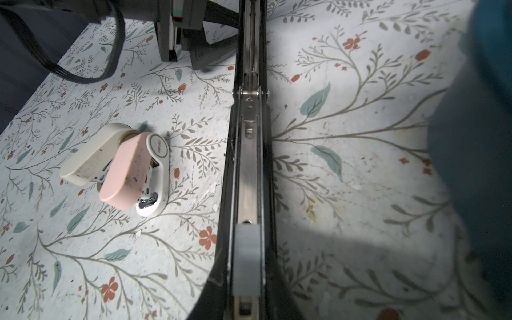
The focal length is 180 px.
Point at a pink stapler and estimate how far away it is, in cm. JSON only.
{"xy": [136, 183], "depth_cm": 12.9}
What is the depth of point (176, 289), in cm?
11.9
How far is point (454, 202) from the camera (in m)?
0.084
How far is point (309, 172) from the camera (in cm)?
11.8
